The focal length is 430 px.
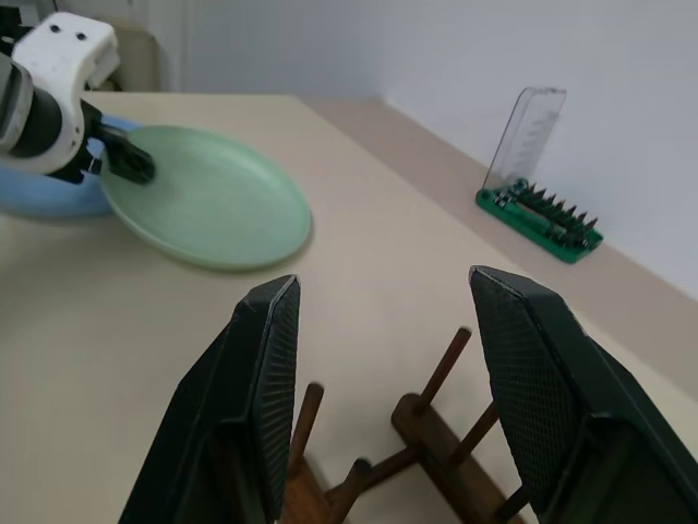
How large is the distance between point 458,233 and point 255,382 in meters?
0.491

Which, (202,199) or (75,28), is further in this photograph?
(202,199)

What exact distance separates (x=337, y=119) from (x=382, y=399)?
566 mm

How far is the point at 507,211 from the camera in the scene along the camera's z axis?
0.576 metres

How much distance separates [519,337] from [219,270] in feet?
1.057

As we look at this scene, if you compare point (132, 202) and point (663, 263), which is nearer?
point (132, 202)

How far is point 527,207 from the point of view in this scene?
1.908ft

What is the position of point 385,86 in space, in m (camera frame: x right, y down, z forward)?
(0.082, -0.335, 0.830)

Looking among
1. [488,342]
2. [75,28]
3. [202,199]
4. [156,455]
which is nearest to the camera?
[156,455]

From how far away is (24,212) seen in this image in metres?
0.356

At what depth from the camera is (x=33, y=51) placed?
0.919 ft

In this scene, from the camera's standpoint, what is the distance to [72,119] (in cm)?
27.9

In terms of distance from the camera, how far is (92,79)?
0.304 m

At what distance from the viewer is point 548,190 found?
0.639 m

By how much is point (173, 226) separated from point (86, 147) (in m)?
0.095

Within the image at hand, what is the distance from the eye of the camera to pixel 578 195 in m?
0.608

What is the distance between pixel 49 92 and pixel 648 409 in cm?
34.0

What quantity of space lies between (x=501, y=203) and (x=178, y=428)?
22.97 inches

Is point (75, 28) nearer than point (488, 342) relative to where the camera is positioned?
No

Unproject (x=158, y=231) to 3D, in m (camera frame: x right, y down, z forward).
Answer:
(-0.161, -0.025, 0.374)

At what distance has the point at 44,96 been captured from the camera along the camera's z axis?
26.5 cm

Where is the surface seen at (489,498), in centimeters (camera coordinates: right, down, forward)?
(8.3, 13.5, 24.2)

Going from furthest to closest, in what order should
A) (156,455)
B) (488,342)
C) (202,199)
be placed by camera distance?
(202,199), (488,342), (156,455)
